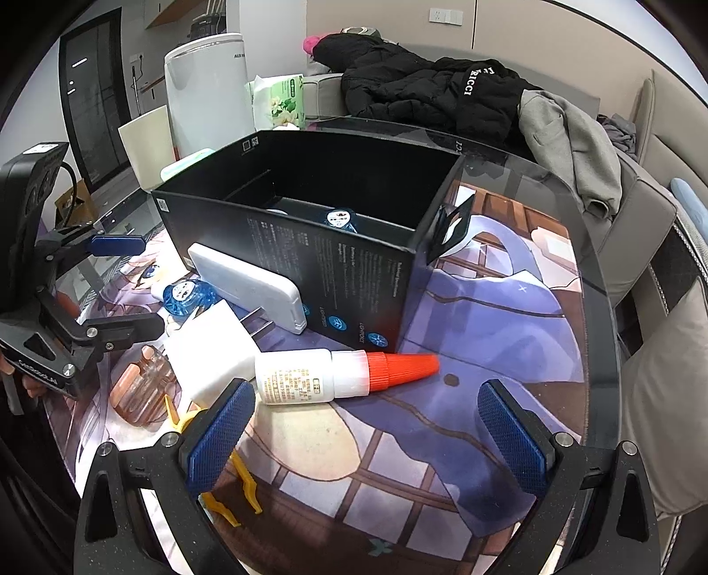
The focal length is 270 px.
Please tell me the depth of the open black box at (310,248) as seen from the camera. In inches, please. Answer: 4.0 inches or so.
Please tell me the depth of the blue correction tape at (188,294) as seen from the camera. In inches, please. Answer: 5.7 inches or so.
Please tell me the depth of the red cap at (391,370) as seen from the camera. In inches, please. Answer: 4.7 inches or so.
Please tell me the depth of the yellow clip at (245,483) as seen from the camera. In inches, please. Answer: 3.7 inches or so.
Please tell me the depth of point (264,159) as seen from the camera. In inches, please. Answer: 8.3 inches or so.
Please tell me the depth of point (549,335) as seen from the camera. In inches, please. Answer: 5.9 inches or so.
